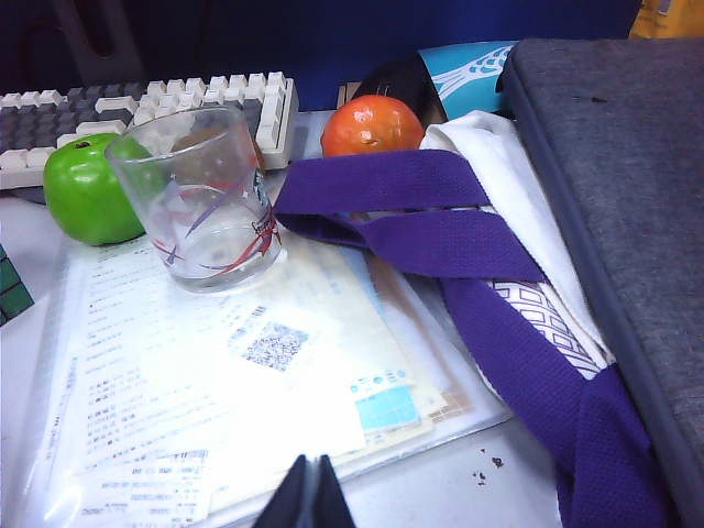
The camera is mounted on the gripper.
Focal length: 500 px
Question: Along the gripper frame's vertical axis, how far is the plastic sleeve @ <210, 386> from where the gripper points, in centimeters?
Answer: 10.3 centimeters down

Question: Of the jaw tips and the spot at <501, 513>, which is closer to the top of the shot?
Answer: the jaw tips

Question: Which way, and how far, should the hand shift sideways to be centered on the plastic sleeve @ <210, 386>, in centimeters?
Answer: 6.8 centimeters left

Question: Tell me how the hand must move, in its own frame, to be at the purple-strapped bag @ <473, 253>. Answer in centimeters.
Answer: 6.1 centimeters right / 4.0 centimeters down / 14.6 centimeters forward

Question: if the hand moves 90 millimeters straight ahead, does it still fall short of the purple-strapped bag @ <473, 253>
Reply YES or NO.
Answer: YES

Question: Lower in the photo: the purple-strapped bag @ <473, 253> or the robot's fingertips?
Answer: the robot's fingertips

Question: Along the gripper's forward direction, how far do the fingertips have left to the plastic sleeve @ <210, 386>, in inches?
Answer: 4.7 inches

